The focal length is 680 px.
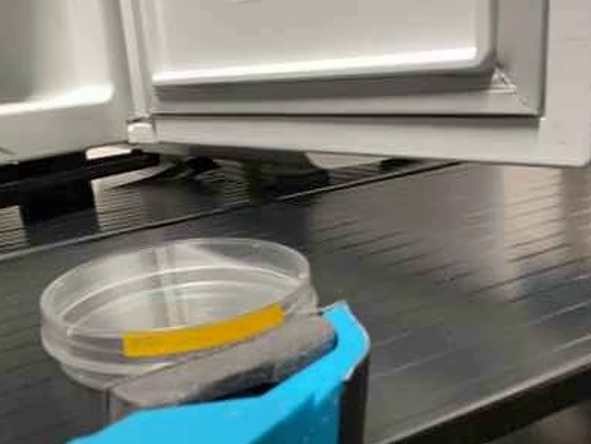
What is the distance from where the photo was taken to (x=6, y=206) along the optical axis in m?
0.439

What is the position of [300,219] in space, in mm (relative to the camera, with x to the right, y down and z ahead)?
(3, -1, 398)

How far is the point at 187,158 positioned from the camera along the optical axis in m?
0.613

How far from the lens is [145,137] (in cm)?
52.0

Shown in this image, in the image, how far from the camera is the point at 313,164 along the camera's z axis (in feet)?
1.703

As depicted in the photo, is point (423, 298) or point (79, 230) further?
point (79, 230)

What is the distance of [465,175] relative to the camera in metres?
0.477

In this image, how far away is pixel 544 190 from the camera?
16.28 inches

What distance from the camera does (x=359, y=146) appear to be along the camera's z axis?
357 mm

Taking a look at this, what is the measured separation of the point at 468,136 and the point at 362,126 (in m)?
0.062

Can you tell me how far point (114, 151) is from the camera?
1.940 ft

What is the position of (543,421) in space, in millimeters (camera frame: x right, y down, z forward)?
(161, 130, 453)

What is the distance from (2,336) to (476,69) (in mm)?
219

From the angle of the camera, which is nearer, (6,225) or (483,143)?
(483,143)

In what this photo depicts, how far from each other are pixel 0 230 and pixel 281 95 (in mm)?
206

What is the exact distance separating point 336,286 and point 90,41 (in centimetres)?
33.3

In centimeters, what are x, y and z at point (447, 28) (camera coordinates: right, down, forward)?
(6.5, -8.3, 30.4)

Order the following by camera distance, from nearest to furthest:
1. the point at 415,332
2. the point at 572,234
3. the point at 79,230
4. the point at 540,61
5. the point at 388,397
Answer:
the point at 388,397
the point at 415,332
the point at 540,61
the point at 572,234
the point at 79,230

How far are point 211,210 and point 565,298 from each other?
0.794 ft

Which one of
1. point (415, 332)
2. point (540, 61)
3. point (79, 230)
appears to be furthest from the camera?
point (79, 230)

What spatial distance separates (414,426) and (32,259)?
0.256 m

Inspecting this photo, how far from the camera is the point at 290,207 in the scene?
1.413 feet

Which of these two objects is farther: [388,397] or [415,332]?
[415,332]
